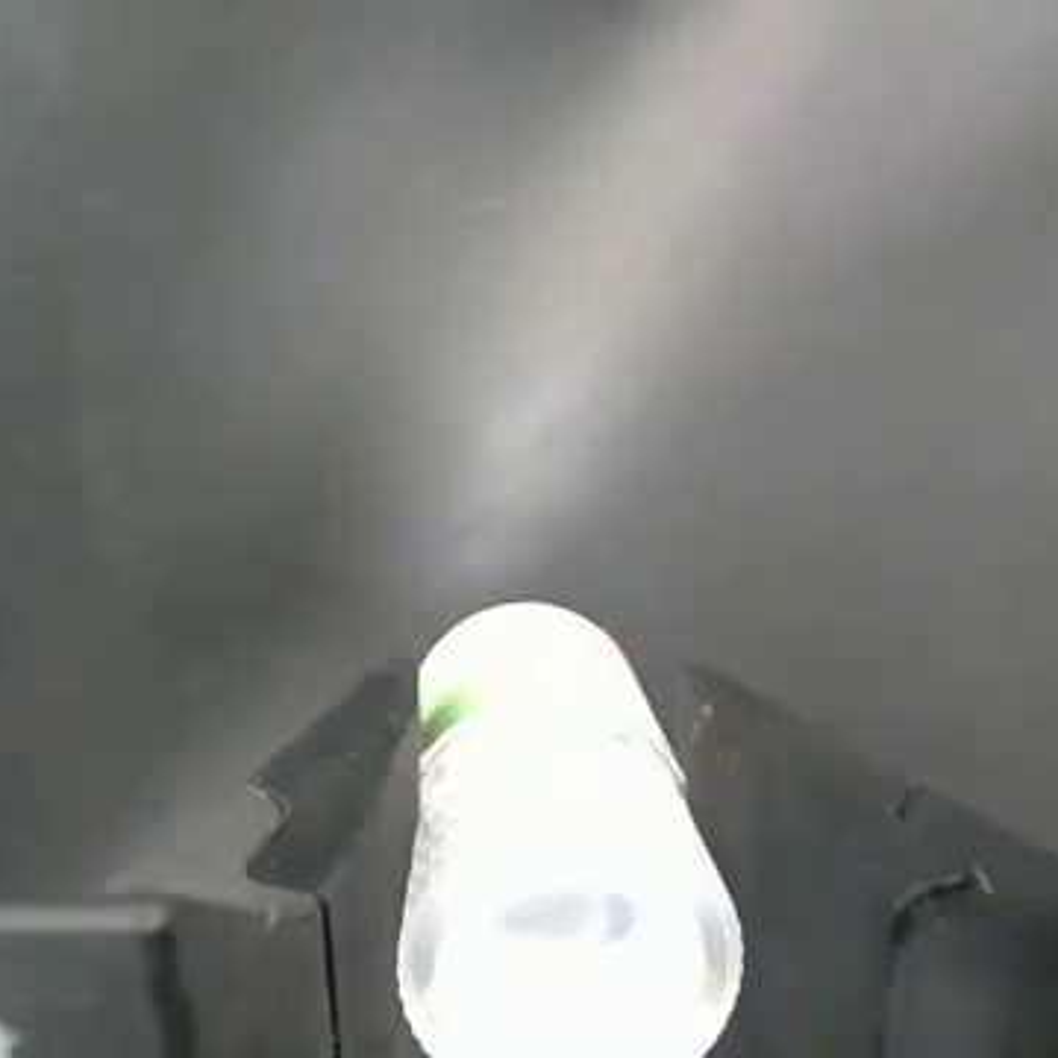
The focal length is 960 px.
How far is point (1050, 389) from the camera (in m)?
0.282
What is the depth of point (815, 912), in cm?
7.2
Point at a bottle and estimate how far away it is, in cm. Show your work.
Position in the image: (571, 950)
Edge pixels: (418, 830), (695, 830)
Size in pixels = 695 - 418 = 277 px
True size ≈ 2.5 cm
Depth = focal length × true size / size in pixels = 960 × 2.5 / 277 = 8.7 cm
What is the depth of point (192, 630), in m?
0.244
